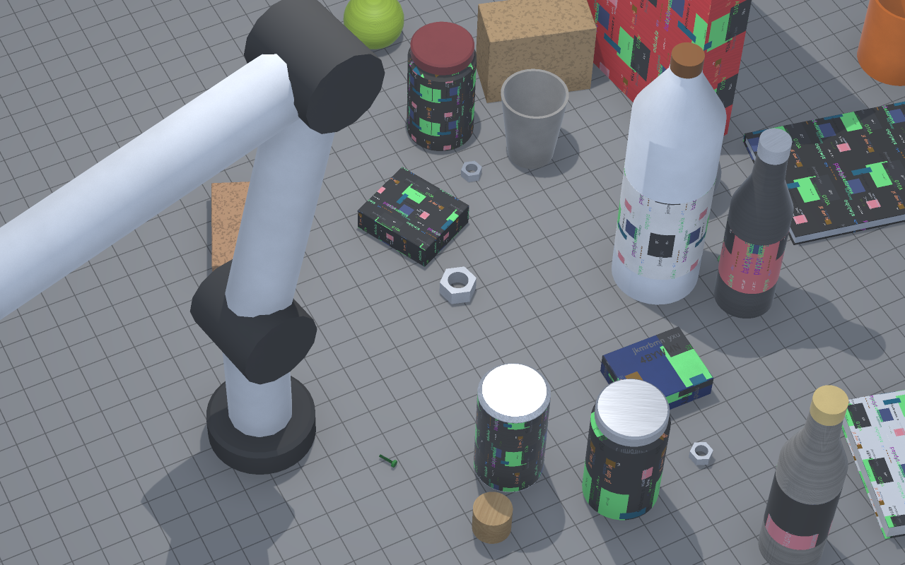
**Question:** Any idea how far the bottle at (668,181) is from the nut at (460,277)? Give it in centimetres. Roughly is fine. Format: JSON
**Answer:** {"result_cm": 26}

**Question:** What's the length of the vector from the point at (468,107) to the point at (596,450)? Give it in centimetres. Roughly is fine. Format: JSON
**Answer:** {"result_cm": 46}

**Question:** how far between the cylinder at (492,518) and the cup at (533,116)
Give it in centimetres. Roughly is fine. Format: JSON
**Answer:** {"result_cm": 50}

**Question:** Please identify which of the cylinder at (492,518) and the cup at (533,116) is nearest the camera. Format: JSON
**Answer:** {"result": "cylinder"}

**Question:** what depth is the point at (901,451) at
Give it in centimetres. Roughly is fine. Format: JSON
**Answer:** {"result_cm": 206}

**Question:** What distance separates the bottle at (668,181) from the camera? Give it in centimetres. Roughly is fine. Format: JSON
**Answer:** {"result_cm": 204}

